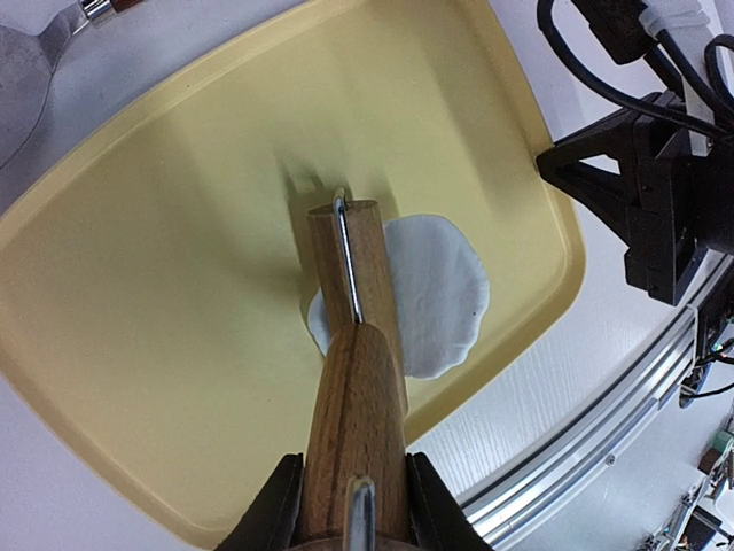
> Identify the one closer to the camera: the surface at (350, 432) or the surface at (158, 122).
The surface at (350, 432)
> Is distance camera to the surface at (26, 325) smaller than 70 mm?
No
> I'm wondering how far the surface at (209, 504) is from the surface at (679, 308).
454 mm
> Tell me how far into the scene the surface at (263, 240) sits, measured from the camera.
172 mm
